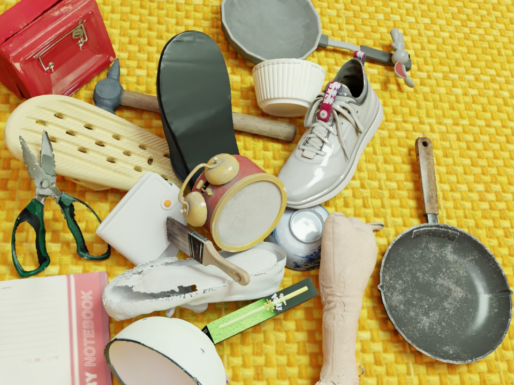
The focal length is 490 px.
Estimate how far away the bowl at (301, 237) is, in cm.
72.1
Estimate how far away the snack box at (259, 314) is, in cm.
65.0
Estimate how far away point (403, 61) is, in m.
0.84
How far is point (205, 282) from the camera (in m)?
0.61
